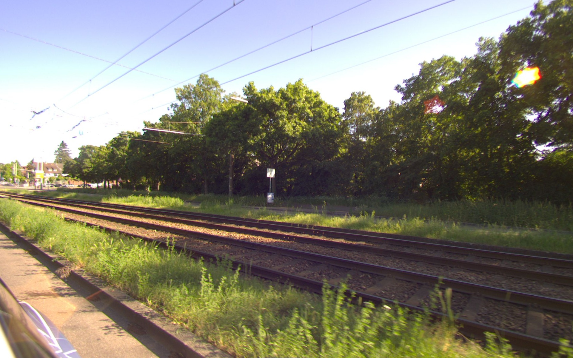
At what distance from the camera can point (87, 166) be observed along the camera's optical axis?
7511 centimetres

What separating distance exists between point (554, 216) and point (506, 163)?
8399 mm

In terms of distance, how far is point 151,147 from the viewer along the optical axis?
43.9m

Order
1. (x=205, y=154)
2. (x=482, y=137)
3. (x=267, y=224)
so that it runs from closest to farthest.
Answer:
(x=267, y=224) < (x=482, y=137) < (x=205, y=154)

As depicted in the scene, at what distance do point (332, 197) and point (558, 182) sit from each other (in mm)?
15374

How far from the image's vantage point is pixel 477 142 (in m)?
18.7

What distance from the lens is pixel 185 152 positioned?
136 feet

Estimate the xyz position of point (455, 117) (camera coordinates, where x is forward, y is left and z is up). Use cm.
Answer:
(2417, -1407, 474)

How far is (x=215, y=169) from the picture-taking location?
4099 cm

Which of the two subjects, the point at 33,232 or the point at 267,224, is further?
the point at 267,224

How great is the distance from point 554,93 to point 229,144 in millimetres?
26296

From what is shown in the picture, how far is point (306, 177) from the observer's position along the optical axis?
29395 millimetres

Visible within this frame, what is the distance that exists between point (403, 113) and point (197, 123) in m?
24.7

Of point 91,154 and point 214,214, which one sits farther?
point 91,154

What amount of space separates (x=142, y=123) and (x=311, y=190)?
33.5 meters

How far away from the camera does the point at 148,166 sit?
1846 inches

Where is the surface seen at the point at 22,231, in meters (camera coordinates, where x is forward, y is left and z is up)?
(8.44, 7.35, -1.46)

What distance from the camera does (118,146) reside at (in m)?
57.8

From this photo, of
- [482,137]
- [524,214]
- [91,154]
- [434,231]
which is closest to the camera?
[434,231]

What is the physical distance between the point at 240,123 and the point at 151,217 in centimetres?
1447

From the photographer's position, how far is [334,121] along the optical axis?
95.0 ft

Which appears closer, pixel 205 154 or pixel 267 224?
pixel 267 224

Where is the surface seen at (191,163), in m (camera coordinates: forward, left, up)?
(42.94, 13.11, 2.07)
